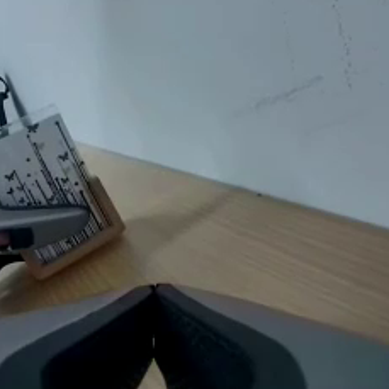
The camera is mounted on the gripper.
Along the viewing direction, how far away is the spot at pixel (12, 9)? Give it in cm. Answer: 55.1 cm
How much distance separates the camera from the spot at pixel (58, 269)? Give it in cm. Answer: 20.7 cm
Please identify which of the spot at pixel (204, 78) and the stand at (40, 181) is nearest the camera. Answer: the stand at (40, 181)
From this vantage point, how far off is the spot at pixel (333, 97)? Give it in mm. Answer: 166 mm
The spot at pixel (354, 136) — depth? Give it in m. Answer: 0.170 m
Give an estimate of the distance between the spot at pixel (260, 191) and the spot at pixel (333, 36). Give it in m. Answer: 0.161 m
